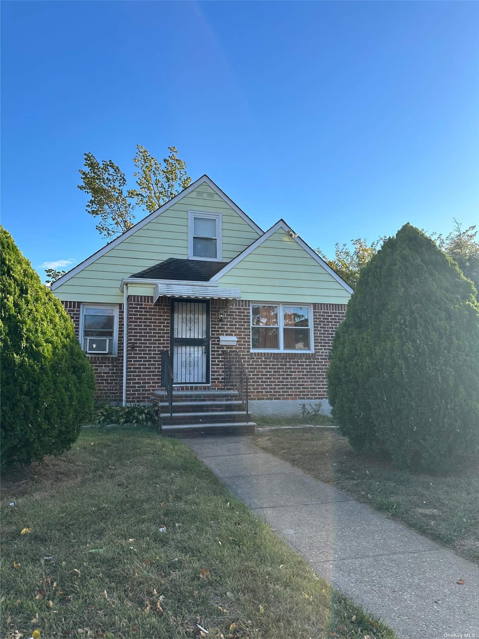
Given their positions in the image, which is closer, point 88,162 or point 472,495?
point 472,495

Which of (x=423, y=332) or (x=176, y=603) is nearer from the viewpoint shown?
(x=176, y=603)

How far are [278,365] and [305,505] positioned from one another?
6.99m

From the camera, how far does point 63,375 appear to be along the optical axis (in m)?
5.04

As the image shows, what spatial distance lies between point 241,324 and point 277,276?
167cm

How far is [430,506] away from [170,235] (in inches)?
385

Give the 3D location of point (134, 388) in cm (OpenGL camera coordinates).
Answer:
(-263, -173, -1045)

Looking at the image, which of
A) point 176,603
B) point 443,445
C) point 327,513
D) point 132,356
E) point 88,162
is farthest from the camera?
point 88,162

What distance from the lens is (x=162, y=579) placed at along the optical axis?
8.75 feet

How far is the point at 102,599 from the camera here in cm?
246

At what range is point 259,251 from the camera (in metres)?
11.5

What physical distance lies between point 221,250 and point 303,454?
24.0 ft

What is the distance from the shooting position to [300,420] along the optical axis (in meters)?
10.5

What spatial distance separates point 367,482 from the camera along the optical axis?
500 cm

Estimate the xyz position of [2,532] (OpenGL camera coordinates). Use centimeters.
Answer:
(-197, -177, -347)

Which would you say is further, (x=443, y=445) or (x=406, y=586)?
(x=443, y=445)

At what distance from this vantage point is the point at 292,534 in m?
3.60

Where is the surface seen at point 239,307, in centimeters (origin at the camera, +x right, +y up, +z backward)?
(-1, 31, -1130)

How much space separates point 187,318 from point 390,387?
6.73 metres

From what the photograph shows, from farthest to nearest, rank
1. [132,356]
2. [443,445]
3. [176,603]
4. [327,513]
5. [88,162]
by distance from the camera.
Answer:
1. [88,162]
2. [132,356]
3. [443,445]
4. [327,513]
5. [176,603]

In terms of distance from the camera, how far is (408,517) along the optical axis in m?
3.92

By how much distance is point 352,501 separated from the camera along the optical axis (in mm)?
4516

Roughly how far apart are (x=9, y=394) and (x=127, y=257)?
757cm
